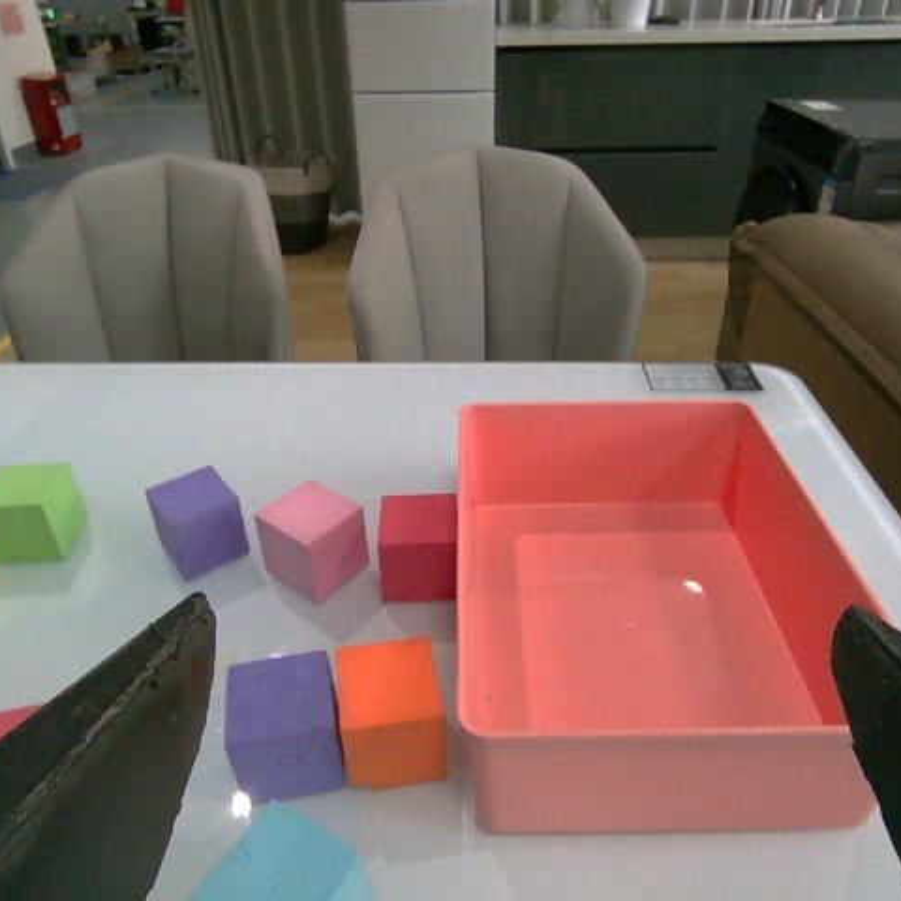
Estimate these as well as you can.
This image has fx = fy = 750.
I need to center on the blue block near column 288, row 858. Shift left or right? left
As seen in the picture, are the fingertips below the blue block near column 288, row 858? no
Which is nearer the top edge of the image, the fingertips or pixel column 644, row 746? the fingertips
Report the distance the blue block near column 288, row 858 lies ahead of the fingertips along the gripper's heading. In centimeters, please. 13.4 centimeters
